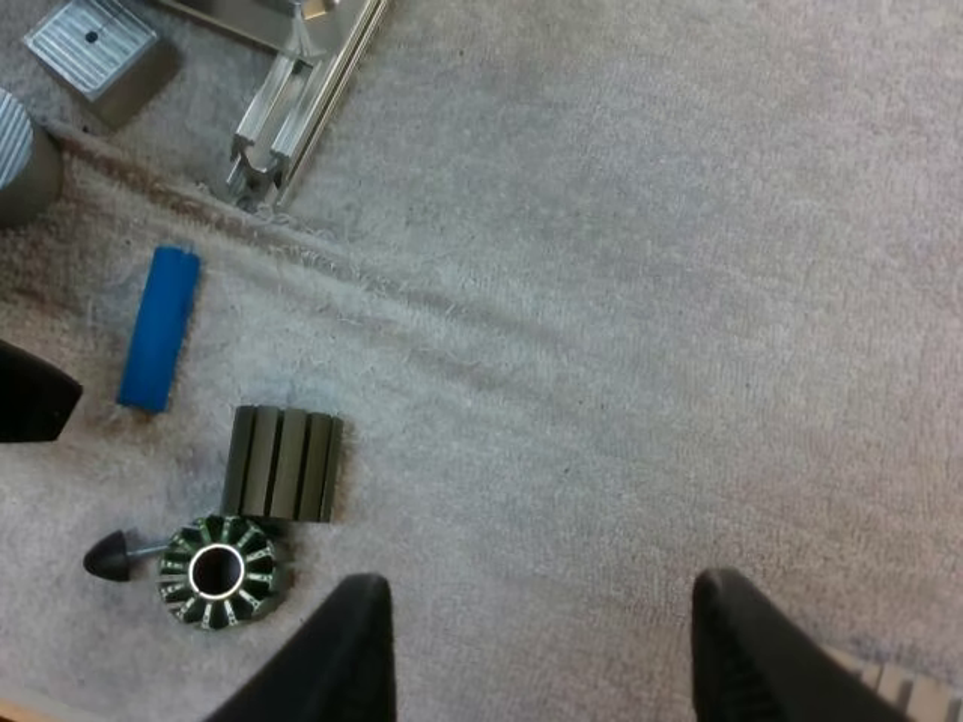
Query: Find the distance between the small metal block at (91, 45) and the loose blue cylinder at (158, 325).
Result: Approximately 11 centimetres.
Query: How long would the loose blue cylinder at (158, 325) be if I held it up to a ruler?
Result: Approximately 7 centimetres.
